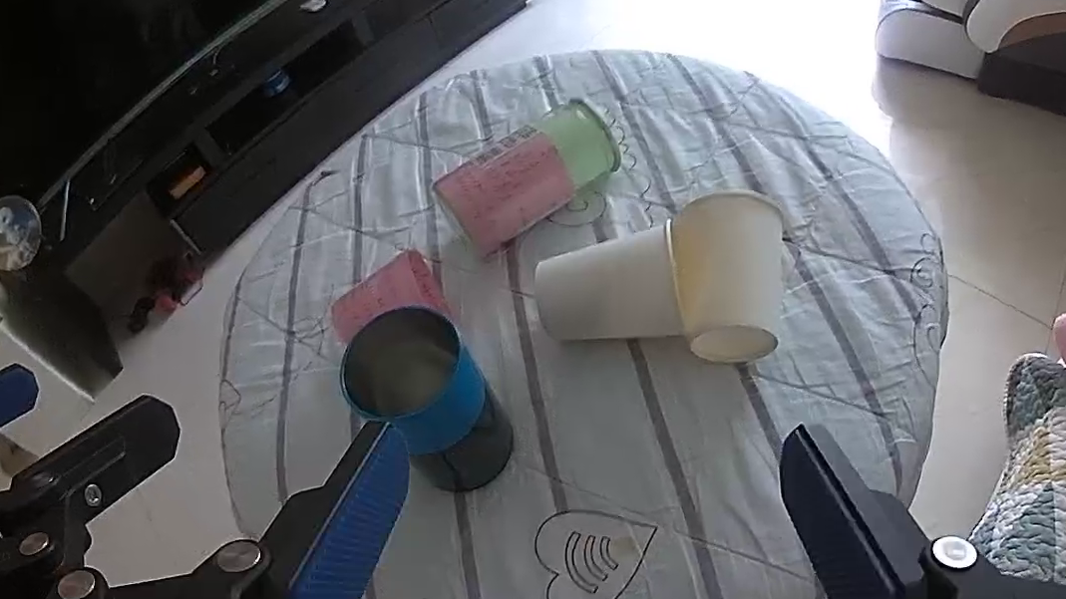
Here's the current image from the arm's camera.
Question: The pink label remains still. In the picture, must the grey striped cloth at [703, 490] travel down or up to get to it? Format: JSON
Answer: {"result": "up"}

Question: I'm trying to figure out the layout here. Is the grey striped cloth at [703, 490] on the left or the right of the pink label in the photo? Format: JSON
Answer: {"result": "right"}

Question: Hey, can you tell me if the pink label is narrower than 0.06 m? Format: JSON
Answer: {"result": false}

